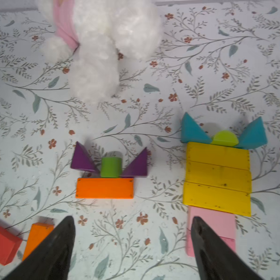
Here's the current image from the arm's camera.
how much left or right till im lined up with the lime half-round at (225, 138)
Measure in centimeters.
Close to 13.6 centimeters to the right.
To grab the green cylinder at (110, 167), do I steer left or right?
Should be left.
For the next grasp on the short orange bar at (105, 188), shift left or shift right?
Easy: left.
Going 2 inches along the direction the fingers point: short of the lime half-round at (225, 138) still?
Yep.
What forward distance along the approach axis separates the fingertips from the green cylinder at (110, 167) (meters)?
About 0.141 meters.
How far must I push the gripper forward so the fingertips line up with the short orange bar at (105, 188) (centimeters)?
Close to 12.1 centimeters.
